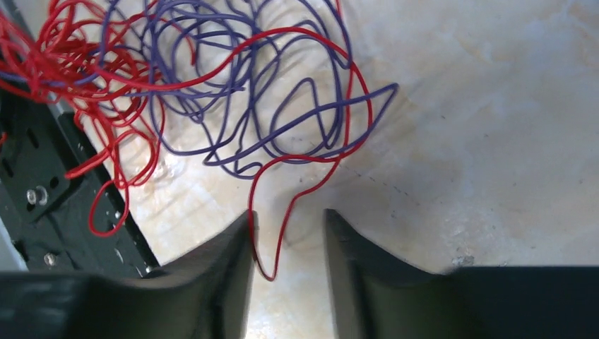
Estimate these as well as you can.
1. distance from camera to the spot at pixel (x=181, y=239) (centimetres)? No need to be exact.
about 19 cm
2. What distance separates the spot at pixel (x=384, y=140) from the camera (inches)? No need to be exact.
about 6 in
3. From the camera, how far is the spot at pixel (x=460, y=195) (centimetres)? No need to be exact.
about 13 cm
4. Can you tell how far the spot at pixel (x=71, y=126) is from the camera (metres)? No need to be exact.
about 0.21 m
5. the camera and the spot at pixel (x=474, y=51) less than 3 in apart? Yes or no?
no
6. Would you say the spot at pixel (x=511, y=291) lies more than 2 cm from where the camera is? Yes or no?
yes
